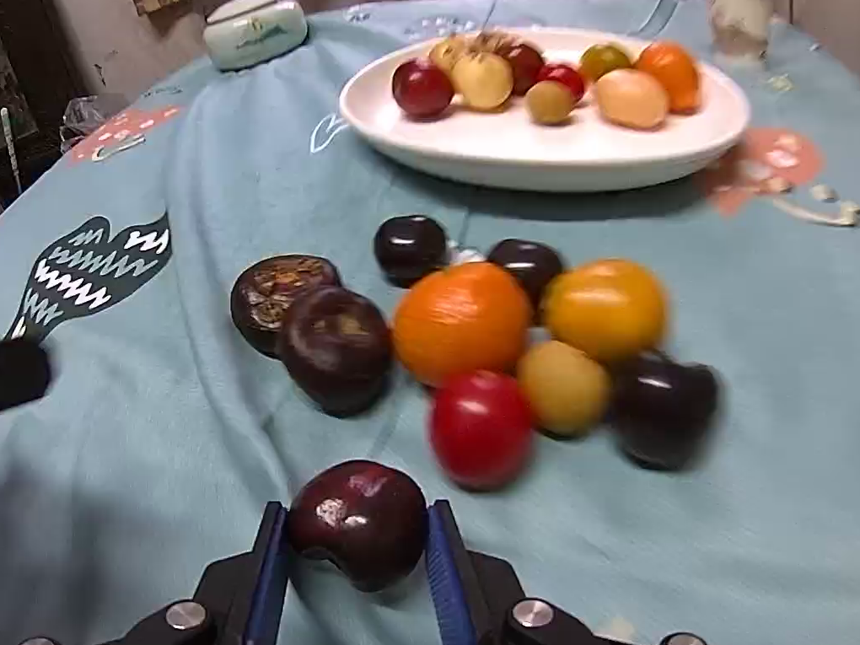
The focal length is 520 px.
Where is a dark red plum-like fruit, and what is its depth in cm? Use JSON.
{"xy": [358, 523], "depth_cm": 10.9}
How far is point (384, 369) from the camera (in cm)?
16.8
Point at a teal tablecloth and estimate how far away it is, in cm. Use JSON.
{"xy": [791, 552], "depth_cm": 10.2}
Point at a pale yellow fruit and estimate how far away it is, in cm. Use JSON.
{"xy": [563, 388], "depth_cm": 13.7}
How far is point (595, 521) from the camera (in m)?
0.13
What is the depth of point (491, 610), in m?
0.08
